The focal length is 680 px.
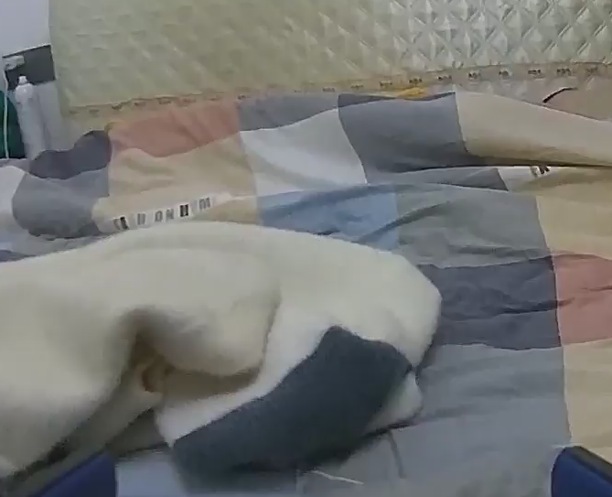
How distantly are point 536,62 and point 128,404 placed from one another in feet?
3.55

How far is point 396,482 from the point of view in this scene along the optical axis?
0.36 metres

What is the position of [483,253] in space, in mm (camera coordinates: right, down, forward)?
(190, 4, 710)

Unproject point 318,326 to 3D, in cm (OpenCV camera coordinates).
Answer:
(0.8, 4.7, 41.3)

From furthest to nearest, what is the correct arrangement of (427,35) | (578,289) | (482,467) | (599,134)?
(427,35) > (599,134) > (578,289) > (482,467)

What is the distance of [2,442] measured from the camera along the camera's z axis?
0.36 meters

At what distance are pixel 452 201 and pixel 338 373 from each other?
435mm

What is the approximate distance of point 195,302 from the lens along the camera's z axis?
407 millimetres

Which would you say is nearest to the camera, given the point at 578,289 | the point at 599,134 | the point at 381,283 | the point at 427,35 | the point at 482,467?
the point at 482,467

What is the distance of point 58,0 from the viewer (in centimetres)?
139.3

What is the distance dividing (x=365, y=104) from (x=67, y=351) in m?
0.64

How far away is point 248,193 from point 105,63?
63.4 centimetres

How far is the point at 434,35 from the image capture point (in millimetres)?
1249

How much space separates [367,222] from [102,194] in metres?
0.43

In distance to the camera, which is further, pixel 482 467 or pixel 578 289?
pixel 578 289

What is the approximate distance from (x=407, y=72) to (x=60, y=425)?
1063 mm

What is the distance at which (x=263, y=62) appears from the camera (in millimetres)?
1324

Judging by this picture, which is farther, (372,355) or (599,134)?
(599,134)

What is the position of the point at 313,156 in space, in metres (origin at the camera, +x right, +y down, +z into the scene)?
(0.010, -0.133, 0.975)

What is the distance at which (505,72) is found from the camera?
4.051ft

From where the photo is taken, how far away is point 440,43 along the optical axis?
1250 millimetres

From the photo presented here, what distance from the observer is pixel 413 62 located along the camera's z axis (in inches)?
50.02

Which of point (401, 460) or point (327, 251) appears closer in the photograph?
point (401, 460)
